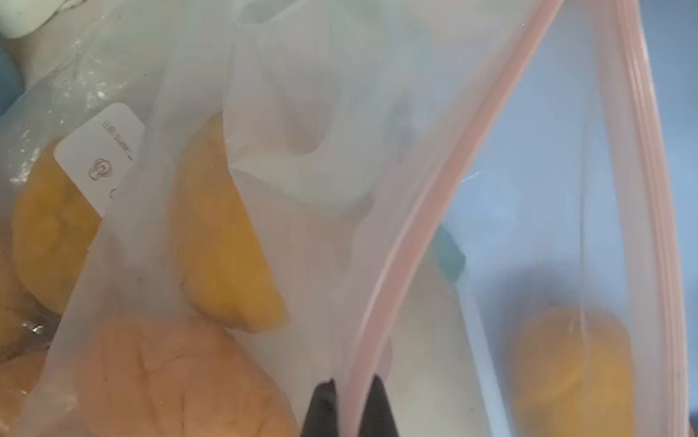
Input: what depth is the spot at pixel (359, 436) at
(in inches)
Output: 3.3 in.
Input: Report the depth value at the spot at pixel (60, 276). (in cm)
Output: 23.9 cm.
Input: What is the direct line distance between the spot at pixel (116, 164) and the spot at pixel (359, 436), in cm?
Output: 19.9 cm.
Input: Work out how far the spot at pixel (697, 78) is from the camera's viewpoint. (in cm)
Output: 27.1 cm.
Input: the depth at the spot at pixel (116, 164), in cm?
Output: 24.0 cm.
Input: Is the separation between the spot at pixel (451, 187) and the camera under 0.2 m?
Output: Yes.
